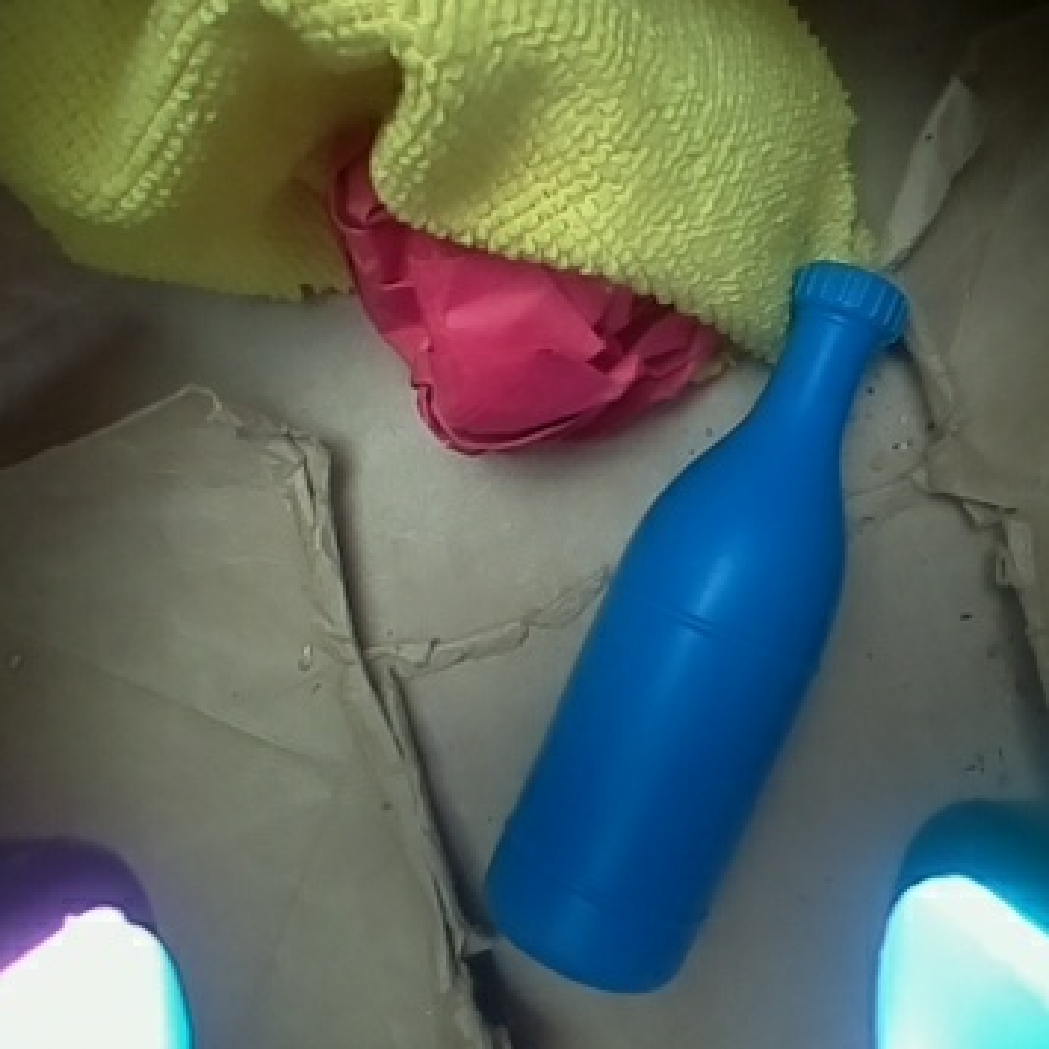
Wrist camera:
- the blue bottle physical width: 1.3 inches.
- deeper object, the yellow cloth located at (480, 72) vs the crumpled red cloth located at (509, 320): The crumpled red cloth.
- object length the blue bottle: 4.6 inches.
